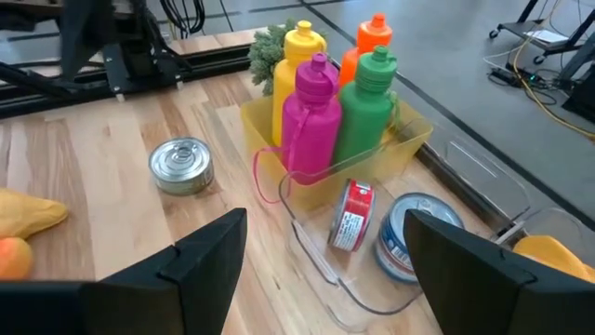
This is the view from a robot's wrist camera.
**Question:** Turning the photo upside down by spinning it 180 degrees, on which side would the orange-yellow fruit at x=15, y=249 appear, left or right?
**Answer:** right

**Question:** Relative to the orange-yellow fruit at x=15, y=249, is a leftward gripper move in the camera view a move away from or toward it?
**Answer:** toward

